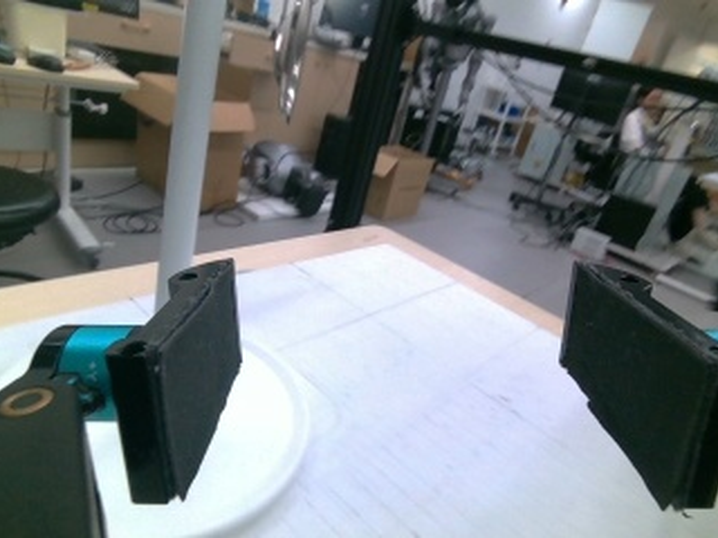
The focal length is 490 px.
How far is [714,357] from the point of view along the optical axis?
0.212ft

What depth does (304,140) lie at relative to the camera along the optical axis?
3368mm

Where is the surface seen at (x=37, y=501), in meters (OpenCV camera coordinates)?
(-0.031, 0.022, 0.046)

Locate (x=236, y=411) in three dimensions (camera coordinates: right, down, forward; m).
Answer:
(-0.088, 0.102, 0.347)

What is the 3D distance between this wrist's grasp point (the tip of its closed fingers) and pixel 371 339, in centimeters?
38.5

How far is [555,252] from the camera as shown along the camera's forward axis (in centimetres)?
306.6

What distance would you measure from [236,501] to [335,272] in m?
0.355

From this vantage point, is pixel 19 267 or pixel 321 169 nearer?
pixel 19 267

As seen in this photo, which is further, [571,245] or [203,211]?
[571,245]

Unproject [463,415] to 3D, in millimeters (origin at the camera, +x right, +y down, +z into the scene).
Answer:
(90, 127, 420)

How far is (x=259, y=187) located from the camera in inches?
102.85

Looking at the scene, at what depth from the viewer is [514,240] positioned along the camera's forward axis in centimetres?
308.3

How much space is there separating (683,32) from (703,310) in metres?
2.822

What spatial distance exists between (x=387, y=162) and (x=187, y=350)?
270.4cm

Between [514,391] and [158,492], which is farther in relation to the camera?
[514,391]

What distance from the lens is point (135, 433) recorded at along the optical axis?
0.068 metres

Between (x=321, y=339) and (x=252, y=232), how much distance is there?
1851 millimetres

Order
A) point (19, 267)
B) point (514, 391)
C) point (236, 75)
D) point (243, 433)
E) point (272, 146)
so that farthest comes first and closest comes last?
1. point (272, 146)
2. point (236, 75)
3. point (19, 267)
4. point (514, 391)
5. point (243, 433)

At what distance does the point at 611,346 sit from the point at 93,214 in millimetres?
2289

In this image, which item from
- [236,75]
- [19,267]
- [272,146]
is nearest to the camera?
[19,267]

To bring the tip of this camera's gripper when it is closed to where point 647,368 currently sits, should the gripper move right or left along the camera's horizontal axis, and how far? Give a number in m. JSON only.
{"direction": "right", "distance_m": 0.037}

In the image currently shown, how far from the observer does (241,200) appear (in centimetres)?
249.6

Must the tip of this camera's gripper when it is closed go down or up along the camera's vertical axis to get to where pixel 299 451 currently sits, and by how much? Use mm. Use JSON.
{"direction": "down", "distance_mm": 116}

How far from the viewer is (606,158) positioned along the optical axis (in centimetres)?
386.1

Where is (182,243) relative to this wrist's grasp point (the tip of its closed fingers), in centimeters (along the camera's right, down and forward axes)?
(-11.0, -2.2, 16.6)

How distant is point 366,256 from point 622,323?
602 millimetres

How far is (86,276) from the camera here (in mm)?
476
